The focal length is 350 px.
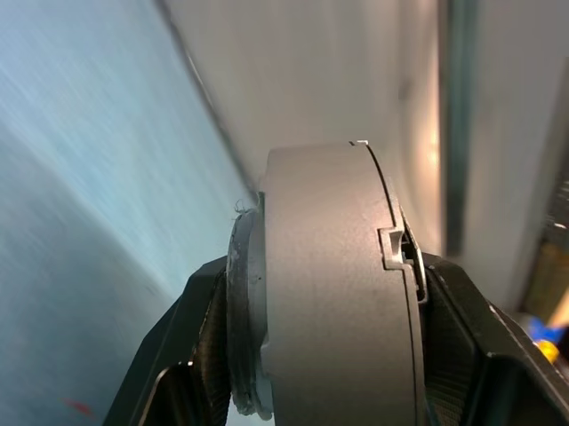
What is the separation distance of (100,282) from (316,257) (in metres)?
0.08

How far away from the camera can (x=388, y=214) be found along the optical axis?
0.244 feet

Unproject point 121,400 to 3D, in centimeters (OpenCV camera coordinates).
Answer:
(-3.0, 3.4, 6.4)

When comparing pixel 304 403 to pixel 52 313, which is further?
pixel 52 313

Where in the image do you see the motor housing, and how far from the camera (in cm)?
(329, 293), 6.6 cm

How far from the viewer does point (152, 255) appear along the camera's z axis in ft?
0.55

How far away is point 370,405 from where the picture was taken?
63mm

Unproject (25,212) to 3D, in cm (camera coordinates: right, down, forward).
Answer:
(-7.3, -0.1, 9.7)

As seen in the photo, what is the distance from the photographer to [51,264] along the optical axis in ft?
0.32

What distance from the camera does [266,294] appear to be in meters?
0.07

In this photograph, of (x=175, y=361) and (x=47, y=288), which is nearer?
(x=175, y=361)

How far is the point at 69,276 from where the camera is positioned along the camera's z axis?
0.10m

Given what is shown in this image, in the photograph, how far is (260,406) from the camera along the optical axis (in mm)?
77

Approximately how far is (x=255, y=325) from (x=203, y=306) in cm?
1.2

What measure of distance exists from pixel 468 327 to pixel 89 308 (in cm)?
10.1

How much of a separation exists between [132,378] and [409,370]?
0.172ft

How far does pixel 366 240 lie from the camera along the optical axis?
0.07 metres
